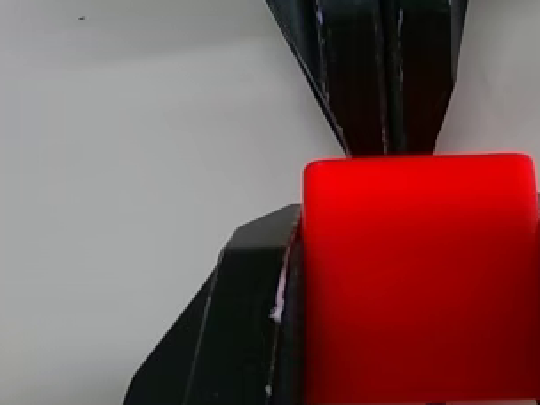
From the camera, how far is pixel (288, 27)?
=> Roughly 9.5 cm from the viewpoint.
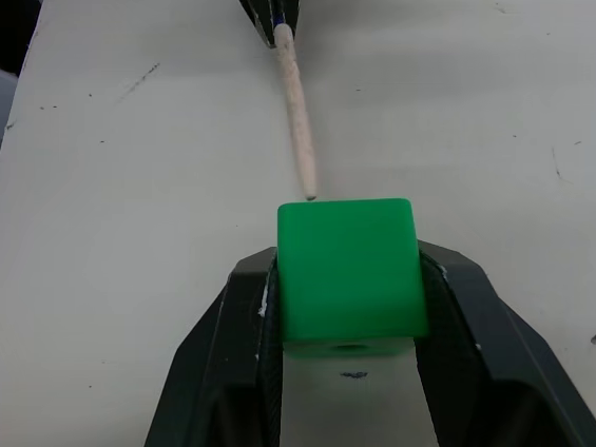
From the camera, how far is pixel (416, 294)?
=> Roughly 7.5 cm from the viewpoint.
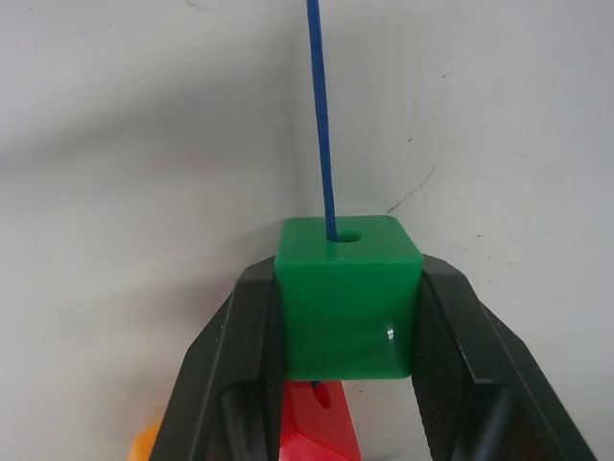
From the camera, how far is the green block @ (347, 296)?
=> Roughly 7.7 cm from the viewpoint.
